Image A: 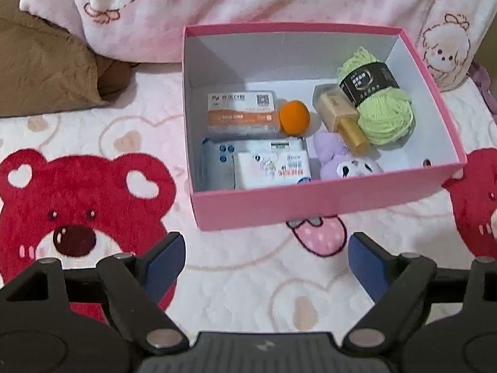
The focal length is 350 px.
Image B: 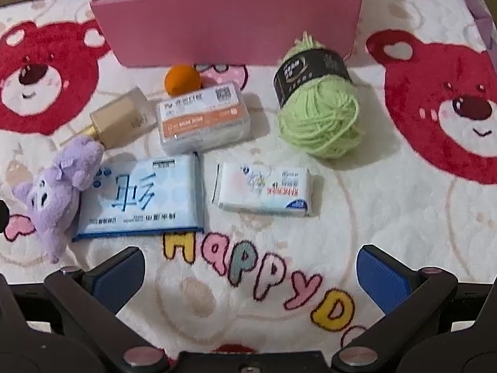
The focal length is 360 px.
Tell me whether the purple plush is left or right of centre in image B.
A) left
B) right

A)

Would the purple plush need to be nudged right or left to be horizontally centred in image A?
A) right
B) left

B)

